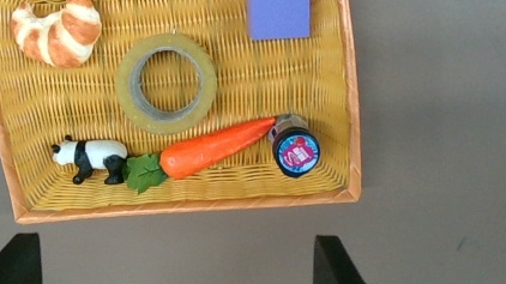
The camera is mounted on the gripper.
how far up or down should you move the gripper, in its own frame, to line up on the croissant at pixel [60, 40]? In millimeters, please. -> Move 84mm up.
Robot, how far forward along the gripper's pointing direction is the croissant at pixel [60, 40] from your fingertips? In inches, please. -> About 13.7in.
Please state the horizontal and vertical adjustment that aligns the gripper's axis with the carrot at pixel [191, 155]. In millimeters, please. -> The gripper should go 8mm to the left and 47mm down.
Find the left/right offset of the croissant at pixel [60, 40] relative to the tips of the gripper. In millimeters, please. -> 149mm to the left.
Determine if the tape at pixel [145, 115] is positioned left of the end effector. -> yes
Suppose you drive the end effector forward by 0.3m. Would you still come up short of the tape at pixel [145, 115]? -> yes
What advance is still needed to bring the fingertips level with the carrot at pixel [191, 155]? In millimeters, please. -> The carrot at pixel [191, 155]: 368mm.
